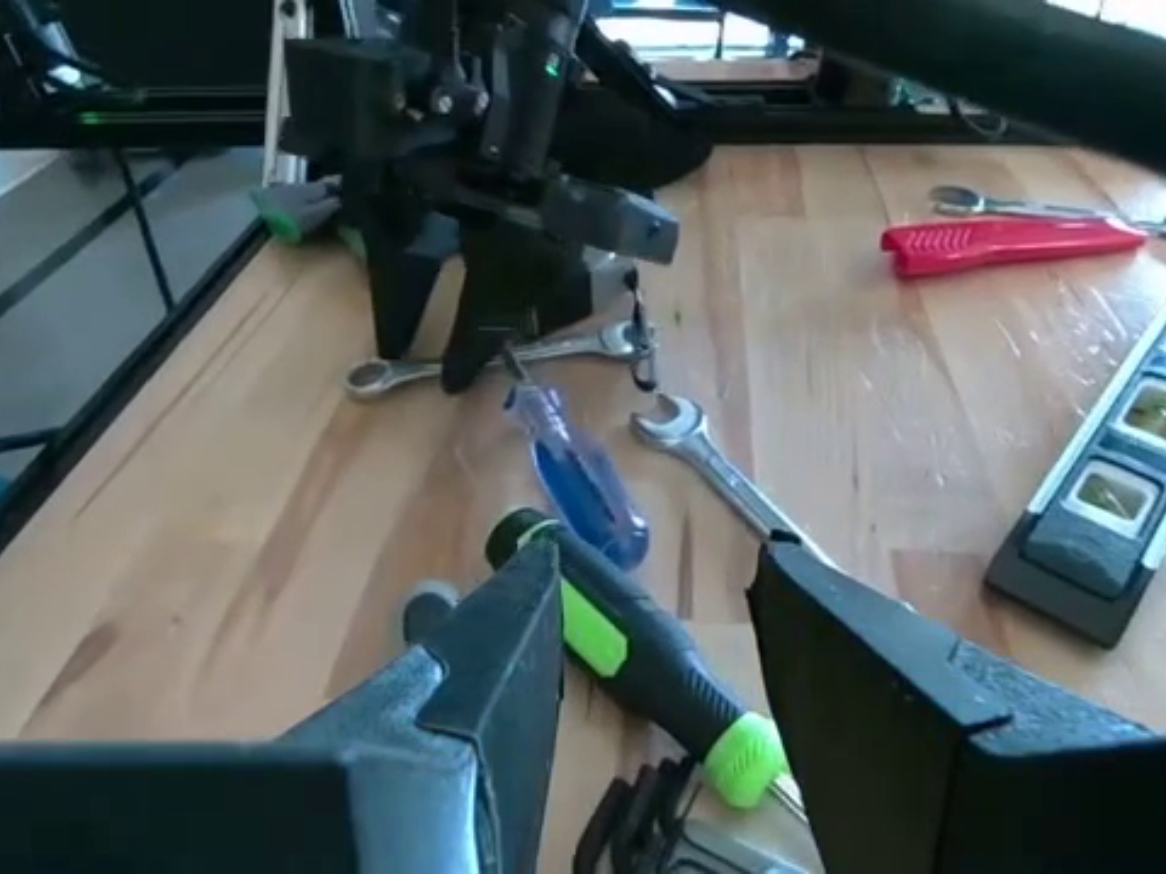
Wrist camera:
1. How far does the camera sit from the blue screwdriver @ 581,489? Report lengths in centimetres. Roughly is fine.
I'd estimate 28 centimetres.
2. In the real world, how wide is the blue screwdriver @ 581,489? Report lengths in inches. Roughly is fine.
The blue screwdriver @ 581,489: about 1 inch.
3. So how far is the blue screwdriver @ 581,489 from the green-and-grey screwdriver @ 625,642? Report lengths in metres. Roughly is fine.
Estimated: 0.07 metres.
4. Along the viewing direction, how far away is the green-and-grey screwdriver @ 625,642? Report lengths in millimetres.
It's 215 millimetres away.
